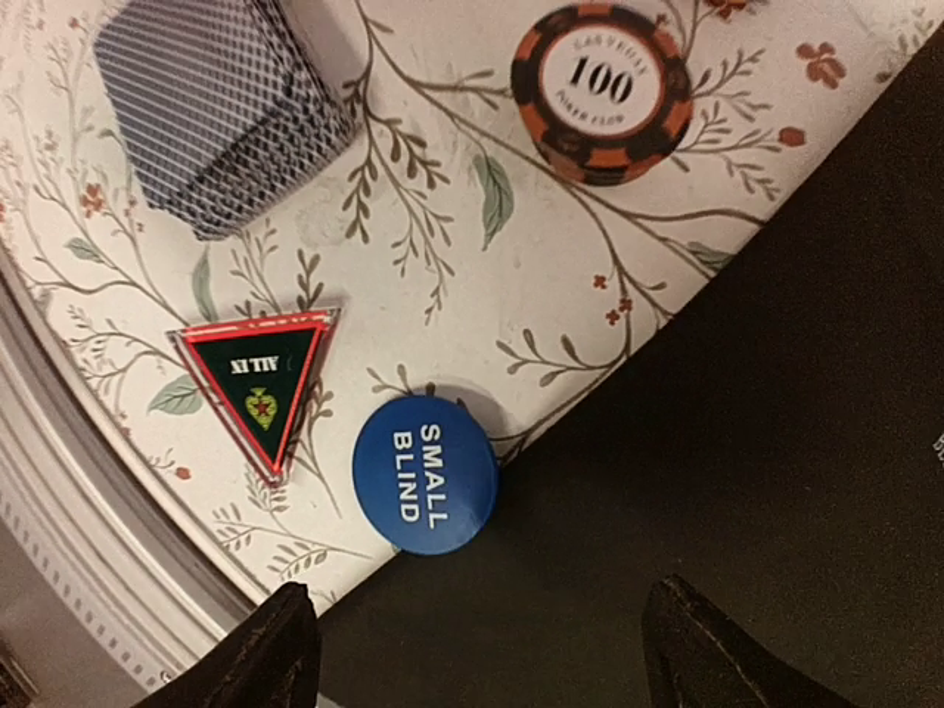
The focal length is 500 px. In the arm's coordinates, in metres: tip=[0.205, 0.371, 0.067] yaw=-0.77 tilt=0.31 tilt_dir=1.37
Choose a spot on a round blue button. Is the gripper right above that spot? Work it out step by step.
Round blue button: at (424, 457)
Where the gripper would land: (509, 499)
Gap right in the picture ≈ -0.025 m
Gap up in the picture ≈ 0.012 m
Picture right, in the arm's axes = (cos(yaw), sin(yaw)) = (cos(-0.77), sin(-0.77)) = (0.718, -0.696)
Picture up, in the arm's axes = (-sin(yaw), cos(yaw)) = (0.696, 0.718)
Move = gap right × picture right + gap up × picture up = -0.025 × (0.718, -0.696) + 0.012 × (0.696, 0.718) = (-0.010, 0.026) m
Goal = tip + move = (0.205, 0.371) + (-0.010, 0.026) = (0.195, 0.397) m
Distance to move = √((-0.010)² + 0.026²) = 0.028 m
Lined up (within 0.02 m)? 0.028 ≥ 0.02, so no
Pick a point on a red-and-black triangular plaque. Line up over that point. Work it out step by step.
Red-and-black triangular plaque: at (251, 365)
Where the gripper would land: (509, 499)
Gap right in the picture ≈ -0.086 m
Gap up in the picture ≈ 0.038 m
Picture right, in the arm's axes = (cos(yaw), sin(yaw)) = (cos(-0.77), sin(-0.77)) = (0.718, -0.696)
Picture up, in the arm's axes = (-sin(yaw), cos(yaw)) = (0.696, 0.718)
Move = gap right × picture right + gap up × picture up = -0.086 × (0.718, -0.696) + 0.038 × (0.696, 0.718) = (-0.035, 0.087) m
Goal = tip + move = (0.205, 0.371) + (-0.035, 0.087) = (0.170, 0.458) m
Distance to move = √((-0.035)² + 0.087²) = 0.094 m
Lined up before the move (within 0.02 m)? 0.094 ≥ 0.02, so no
